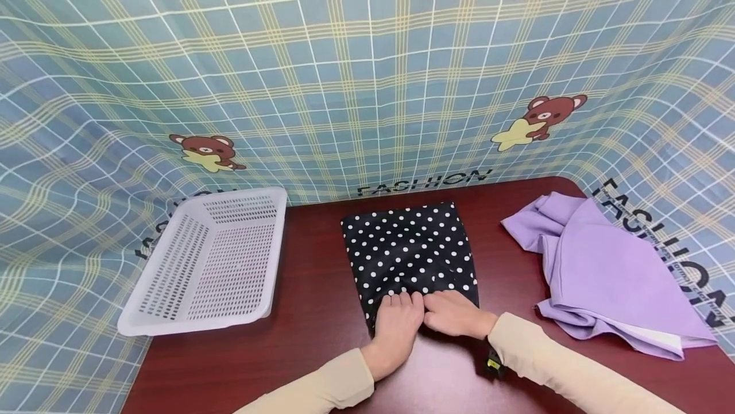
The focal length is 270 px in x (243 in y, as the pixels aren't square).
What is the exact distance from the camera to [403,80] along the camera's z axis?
396 millimetres

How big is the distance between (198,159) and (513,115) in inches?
24.39

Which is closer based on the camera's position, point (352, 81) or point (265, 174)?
point (352, 81)

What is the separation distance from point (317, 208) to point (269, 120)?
33.3cm

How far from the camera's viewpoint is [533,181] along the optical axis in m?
0.735

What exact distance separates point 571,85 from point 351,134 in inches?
14.74

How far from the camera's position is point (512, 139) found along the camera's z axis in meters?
0.549

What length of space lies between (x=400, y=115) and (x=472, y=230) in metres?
0.349

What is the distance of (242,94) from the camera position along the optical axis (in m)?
0.396

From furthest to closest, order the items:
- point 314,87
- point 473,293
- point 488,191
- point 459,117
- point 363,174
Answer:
point 488,191 > point 363,174 > point 473,293 > point 459,117 > point 314,87

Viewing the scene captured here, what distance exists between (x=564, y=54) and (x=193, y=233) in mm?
821

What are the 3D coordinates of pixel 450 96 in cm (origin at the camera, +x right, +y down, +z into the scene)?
(13.3, -19.3, 42.6)

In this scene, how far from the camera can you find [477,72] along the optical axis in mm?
394

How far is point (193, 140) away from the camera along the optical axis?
0.486 m

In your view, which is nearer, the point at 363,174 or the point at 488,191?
the point at 363,174

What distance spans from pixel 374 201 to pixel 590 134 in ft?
1.696

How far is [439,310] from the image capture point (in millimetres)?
438

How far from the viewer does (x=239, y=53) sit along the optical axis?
1.136ft

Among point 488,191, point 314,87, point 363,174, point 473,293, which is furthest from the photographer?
point 488,191

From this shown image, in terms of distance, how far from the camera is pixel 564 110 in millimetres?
495

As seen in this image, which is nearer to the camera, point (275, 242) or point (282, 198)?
point (275, 242)

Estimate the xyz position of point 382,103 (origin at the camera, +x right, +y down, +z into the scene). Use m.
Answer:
(0.026, -0.179, 0.424)

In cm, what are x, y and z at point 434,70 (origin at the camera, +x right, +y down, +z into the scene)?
(9.9, -21.9, 39.1)
